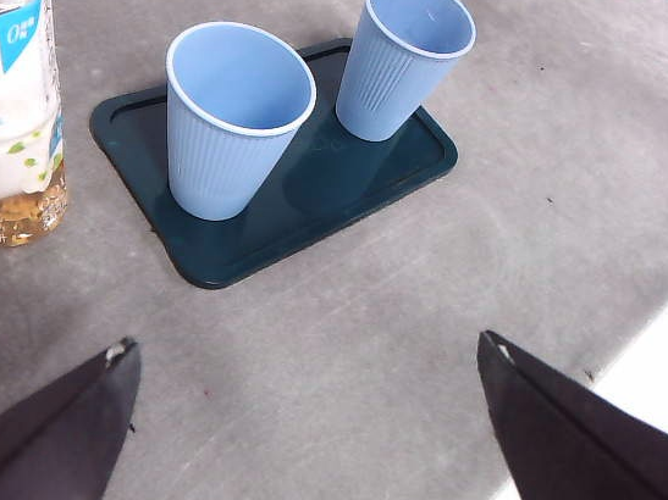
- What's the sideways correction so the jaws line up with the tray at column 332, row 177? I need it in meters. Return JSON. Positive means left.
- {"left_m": -0.016}
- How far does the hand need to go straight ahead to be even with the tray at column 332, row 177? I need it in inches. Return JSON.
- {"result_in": 12.2}
